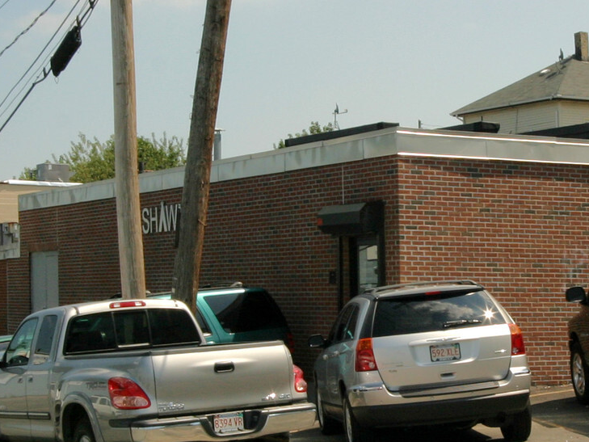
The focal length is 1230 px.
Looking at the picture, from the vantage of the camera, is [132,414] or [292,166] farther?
[292,166]

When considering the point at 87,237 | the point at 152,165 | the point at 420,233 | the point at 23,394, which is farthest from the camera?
the point at 152,165

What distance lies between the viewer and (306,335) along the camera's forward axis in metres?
18.9

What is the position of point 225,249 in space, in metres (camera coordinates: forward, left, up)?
(21.16, 1.14, -0.49)

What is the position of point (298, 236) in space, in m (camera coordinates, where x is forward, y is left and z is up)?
(19.19, -0.08, -0.24)

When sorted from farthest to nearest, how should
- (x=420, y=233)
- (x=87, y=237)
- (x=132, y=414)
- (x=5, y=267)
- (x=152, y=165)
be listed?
1. (x=152, y=165)
2. (x=5, y=267)
3. (x=87, y=237)
4. (x=420, y=233)
5. (x=132, y=414)

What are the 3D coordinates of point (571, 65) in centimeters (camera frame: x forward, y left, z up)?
(4816, -1100, 620)

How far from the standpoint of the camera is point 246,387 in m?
10.7

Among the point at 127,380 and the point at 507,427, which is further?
the point at 507,427

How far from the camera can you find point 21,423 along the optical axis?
12418 millimetres

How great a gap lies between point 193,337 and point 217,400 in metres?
1.71

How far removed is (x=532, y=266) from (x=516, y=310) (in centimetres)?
71

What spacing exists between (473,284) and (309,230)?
22.2 ft

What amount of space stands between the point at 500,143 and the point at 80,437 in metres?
8.35

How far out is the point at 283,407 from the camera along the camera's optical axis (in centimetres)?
1077

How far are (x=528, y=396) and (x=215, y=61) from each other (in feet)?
17.1

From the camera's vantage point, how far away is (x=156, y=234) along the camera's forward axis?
918 inches

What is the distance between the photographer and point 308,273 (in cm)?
1895

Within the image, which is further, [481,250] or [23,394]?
[481,250]

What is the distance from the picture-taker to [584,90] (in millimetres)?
46032

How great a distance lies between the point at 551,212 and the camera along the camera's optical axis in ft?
57.9

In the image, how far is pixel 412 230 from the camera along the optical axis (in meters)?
16.8

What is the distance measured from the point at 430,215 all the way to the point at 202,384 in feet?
23.4
